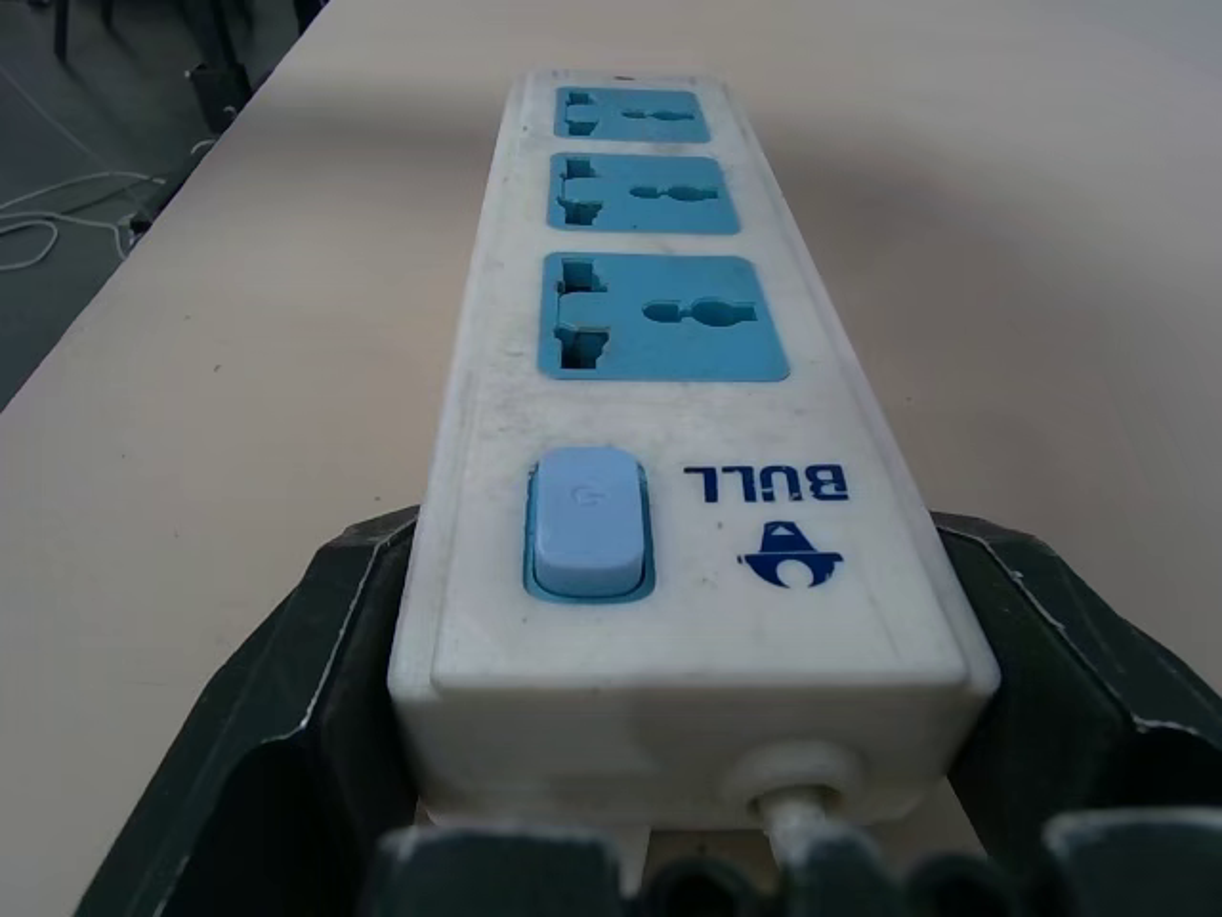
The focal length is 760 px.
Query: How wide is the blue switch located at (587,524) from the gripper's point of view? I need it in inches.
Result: about 0.4 inches
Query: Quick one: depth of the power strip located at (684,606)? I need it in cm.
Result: about 6.6 centimetres
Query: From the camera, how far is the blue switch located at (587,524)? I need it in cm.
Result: about 6.8 centimetres
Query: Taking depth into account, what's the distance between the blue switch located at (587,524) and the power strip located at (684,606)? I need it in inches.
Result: about 0.4 inches
